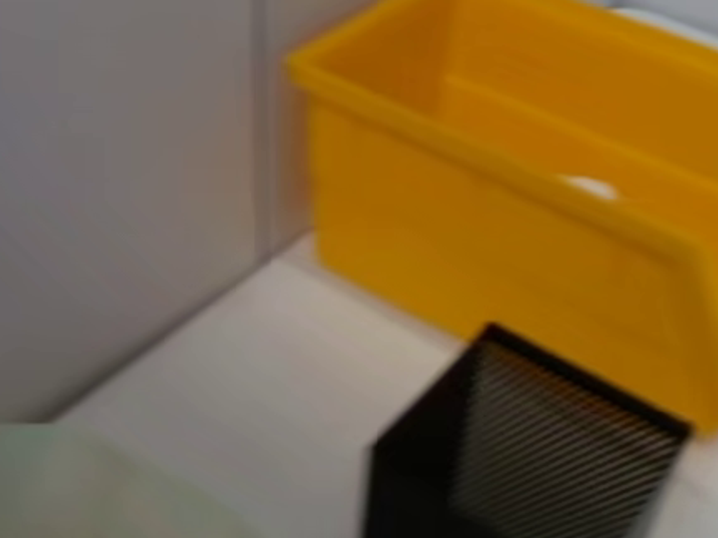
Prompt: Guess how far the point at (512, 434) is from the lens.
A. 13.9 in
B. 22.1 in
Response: A.

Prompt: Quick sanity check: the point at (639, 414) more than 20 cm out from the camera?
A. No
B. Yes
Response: B.

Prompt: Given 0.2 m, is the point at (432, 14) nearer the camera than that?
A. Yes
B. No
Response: B.

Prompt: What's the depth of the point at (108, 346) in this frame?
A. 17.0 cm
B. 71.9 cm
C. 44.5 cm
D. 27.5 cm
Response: C.

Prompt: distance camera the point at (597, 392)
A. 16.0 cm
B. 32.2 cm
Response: B.

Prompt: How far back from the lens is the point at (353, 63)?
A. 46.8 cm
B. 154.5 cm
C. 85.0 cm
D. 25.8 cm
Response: A.

